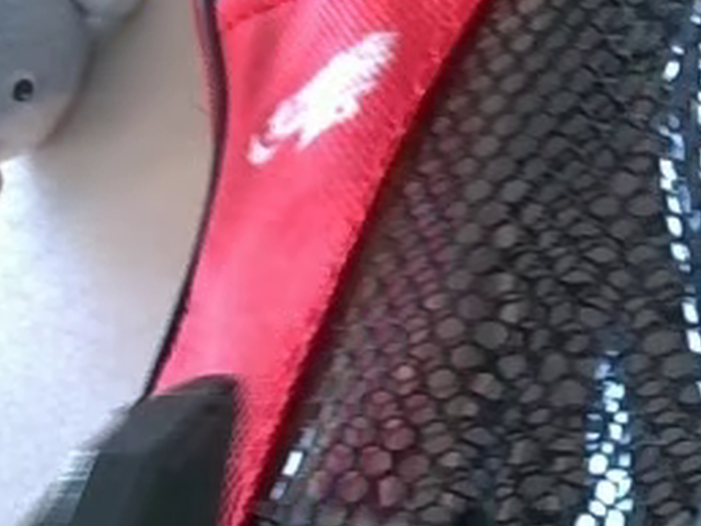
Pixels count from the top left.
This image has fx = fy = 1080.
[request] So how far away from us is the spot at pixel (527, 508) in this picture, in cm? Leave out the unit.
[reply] 12.8
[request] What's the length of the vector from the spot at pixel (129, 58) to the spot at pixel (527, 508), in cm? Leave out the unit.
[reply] 18.6
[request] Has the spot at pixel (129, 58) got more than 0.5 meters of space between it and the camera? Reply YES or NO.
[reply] NO.
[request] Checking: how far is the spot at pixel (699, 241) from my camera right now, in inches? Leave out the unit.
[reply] 5.1
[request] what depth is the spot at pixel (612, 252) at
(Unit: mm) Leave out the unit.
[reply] 137
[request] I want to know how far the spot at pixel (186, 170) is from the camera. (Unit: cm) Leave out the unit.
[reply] 24.6
